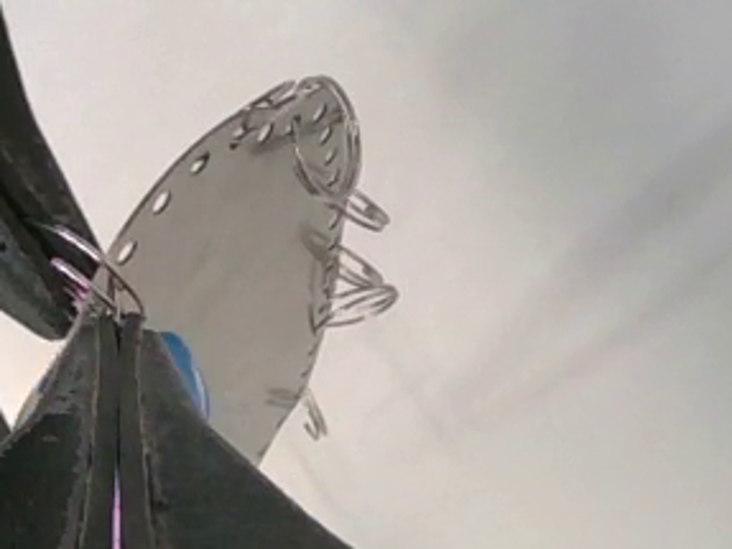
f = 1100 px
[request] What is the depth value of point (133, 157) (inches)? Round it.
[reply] Around 16 inches.
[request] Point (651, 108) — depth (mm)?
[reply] I'd estimate 396 millimeters.
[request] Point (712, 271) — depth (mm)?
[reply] 382 millimeters from the camera.
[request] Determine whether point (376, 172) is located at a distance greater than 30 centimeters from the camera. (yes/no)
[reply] yes
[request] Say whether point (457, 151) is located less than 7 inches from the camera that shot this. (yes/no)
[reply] no
